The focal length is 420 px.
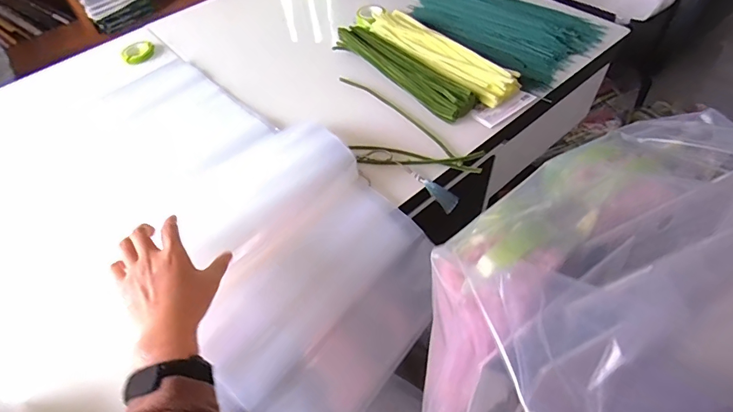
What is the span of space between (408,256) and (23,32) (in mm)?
2395

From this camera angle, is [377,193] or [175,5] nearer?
[377,193]

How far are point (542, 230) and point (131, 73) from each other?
0.93 m

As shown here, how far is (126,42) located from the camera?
3.017 ft

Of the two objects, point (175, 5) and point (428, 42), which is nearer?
point (428, 42)

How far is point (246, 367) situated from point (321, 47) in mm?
899

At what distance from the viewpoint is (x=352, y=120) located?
797 millimetres

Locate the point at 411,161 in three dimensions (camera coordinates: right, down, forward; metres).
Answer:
(0.067, -0.066, 0.633)

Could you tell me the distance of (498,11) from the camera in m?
0.89

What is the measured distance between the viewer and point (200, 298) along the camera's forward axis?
413mm

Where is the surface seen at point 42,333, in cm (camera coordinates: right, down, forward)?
(-47.2, 18.6, 61.8)

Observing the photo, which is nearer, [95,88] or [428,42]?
[428,42]

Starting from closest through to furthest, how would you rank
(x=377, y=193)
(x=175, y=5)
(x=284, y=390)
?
(x=284, y=390)
(x=377, y=193)
(x=175, y=5)

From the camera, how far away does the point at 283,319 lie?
0.55m

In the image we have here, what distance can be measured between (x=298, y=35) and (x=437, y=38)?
0.51 metres

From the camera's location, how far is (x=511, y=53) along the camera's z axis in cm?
79.9

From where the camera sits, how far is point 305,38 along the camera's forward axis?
1.15m

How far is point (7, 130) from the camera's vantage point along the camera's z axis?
83.7 centimetres

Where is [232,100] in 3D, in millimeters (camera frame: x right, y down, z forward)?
(-239, -188, 753)

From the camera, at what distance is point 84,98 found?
87.5 cm

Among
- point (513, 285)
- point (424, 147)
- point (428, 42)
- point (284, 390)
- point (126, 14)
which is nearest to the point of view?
point (513, 285)

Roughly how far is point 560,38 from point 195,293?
2.583 feet

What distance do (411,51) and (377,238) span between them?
39.2cm
